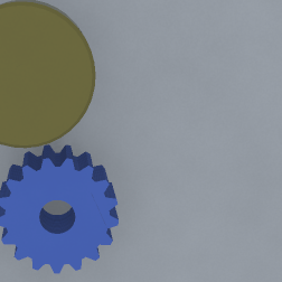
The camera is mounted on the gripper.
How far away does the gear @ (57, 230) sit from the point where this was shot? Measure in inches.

It's roughly 9.1 in from the lens.

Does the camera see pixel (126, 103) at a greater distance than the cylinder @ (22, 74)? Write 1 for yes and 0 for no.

1

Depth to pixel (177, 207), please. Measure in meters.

Estimated at 0.252 m.

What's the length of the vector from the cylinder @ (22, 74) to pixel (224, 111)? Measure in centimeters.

My estimate is 8.1 cm.

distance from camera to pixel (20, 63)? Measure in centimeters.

20.4 cm, roughly.

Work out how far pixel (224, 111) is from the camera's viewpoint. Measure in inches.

It's roughly 9.7 in from the lens.

